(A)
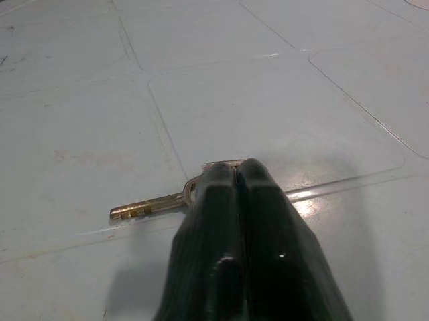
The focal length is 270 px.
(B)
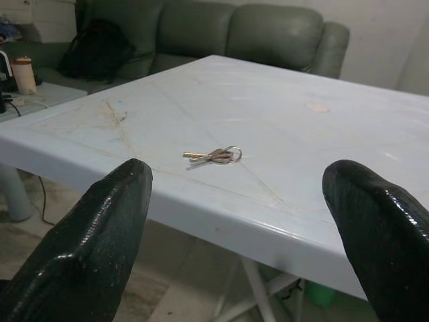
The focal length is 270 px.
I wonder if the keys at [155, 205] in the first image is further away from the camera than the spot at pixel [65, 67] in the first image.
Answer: No
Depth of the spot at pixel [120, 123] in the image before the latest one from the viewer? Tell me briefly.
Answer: Somewhere near 6.1 in.
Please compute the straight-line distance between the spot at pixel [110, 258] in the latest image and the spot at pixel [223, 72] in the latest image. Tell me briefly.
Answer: ~29.1 in
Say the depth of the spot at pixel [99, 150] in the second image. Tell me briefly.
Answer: It's roughly 12.3 in from the lens.
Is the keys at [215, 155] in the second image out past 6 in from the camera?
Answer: Yes
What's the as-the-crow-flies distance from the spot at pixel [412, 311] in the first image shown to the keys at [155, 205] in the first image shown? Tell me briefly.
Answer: About 3.9 in.
